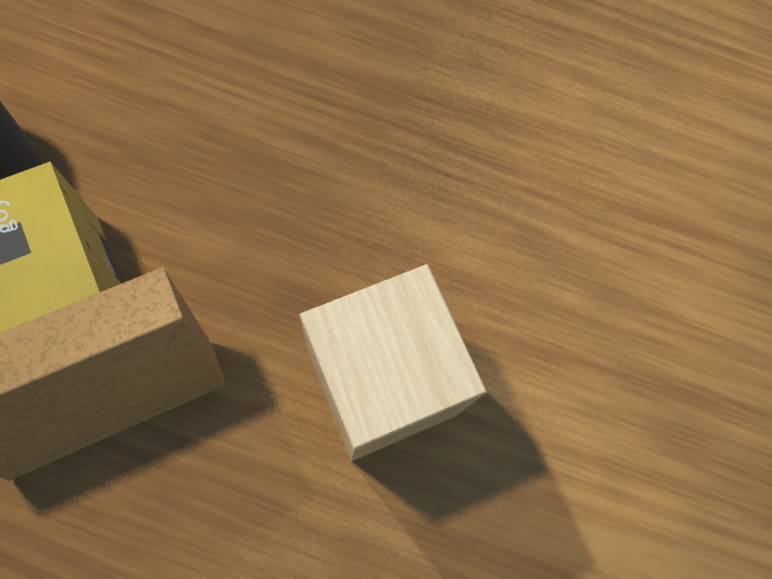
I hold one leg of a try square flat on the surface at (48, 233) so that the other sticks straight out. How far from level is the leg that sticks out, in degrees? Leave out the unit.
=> 90
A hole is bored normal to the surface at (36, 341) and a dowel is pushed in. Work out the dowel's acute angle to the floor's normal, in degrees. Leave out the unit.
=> 11
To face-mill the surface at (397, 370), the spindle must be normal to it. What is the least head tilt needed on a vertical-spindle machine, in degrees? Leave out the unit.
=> 0
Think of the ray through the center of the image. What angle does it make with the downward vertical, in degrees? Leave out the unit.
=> 17
